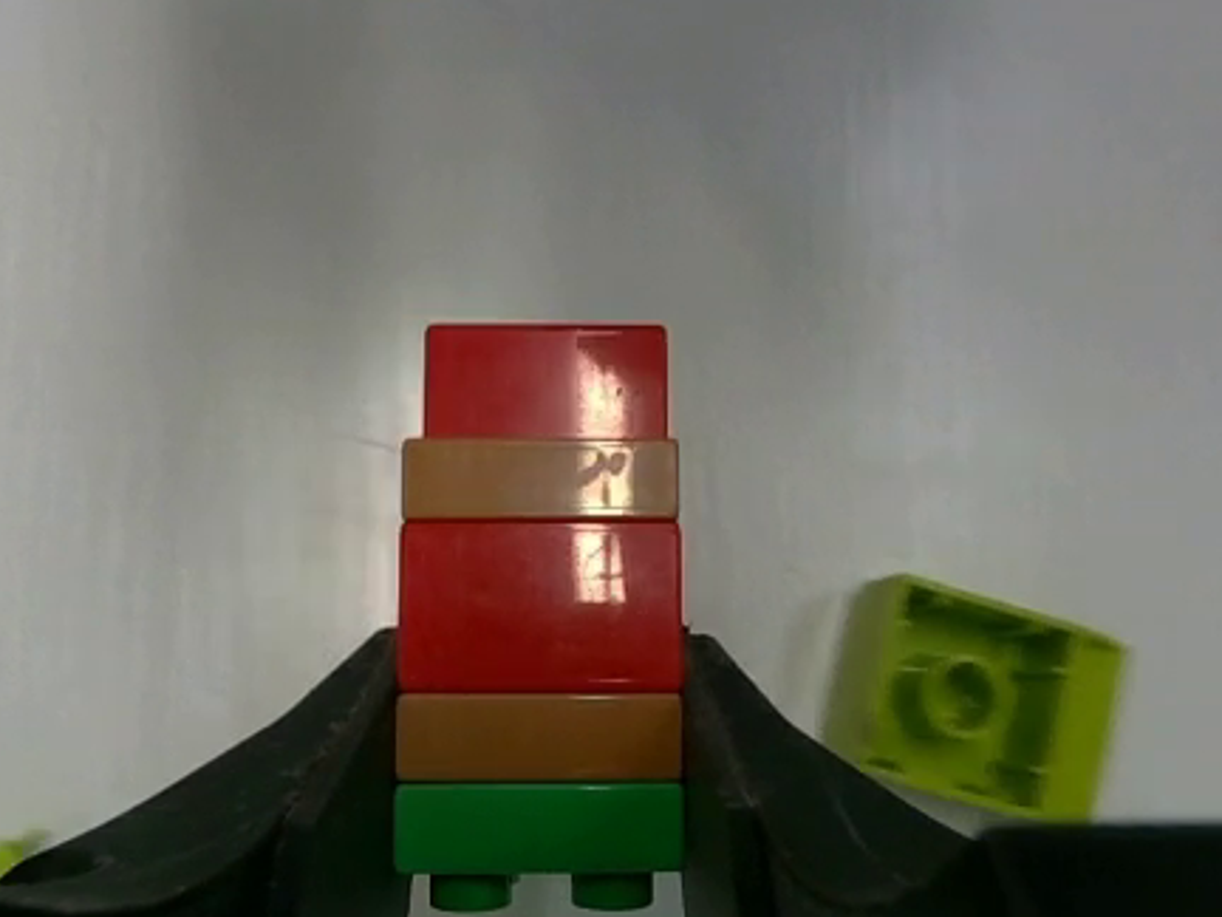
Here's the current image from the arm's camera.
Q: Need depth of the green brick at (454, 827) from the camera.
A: 119 millimeters.
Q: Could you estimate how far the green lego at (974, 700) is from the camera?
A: 174 millimeters.
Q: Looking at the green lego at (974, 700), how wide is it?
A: 42 millimeters.
